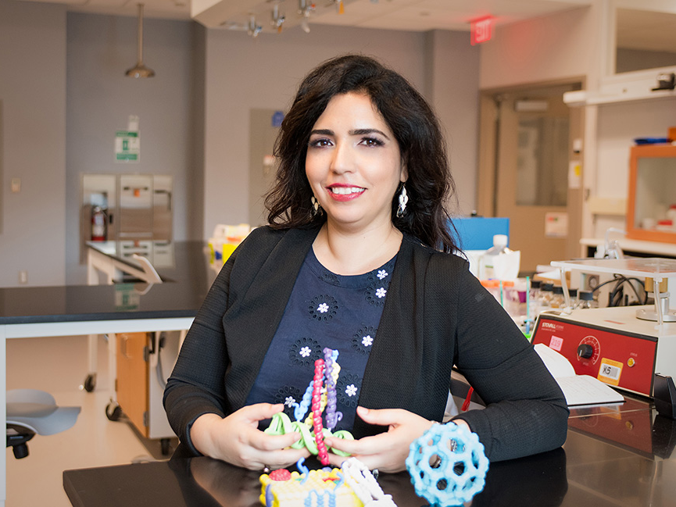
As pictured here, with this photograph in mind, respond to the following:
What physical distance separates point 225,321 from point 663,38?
5190mm

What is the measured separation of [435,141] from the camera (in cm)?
140

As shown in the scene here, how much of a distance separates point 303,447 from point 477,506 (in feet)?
0.89

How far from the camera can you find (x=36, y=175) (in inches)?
253

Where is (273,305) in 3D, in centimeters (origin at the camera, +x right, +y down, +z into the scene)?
(-12, 10, 138)

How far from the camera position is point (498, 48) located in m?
6.99

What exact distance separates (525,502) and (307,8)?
3.05 m

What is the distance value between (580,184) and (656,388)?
476 cm

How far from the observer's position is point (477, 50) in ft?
23.9

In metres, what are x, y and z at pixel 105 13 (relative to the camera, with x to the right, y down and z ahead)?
(-2.16, -2.24, 6.79)

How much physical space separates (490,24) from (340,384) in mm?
5695

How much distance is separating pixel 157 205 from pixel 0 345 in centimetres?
479

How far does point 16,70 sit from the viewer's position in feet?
20.7

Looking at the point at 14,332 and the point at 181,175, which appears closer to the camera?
the point at 14,332

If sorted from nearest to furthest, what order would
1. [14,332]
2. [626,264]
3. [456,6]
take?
[626,264], [14,332], [456,6]

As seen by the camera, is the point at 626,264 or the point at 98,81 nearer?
the point at 626,264

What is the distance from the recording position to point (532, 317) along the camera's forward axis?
2324 mm

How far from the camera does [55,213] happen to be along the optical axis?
21.3ft

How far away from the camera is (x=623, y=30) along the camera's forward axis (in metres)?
5.79

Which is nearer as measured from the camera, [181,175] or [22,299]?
[22,299]

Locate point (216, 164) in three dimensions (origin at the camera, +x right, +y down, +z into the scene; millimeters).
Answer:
(-1139, -832, 6810)

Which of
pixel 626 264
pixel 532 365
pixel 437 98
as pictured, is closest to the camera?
pixel 532 365

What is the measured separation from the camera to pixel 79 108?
682 cm
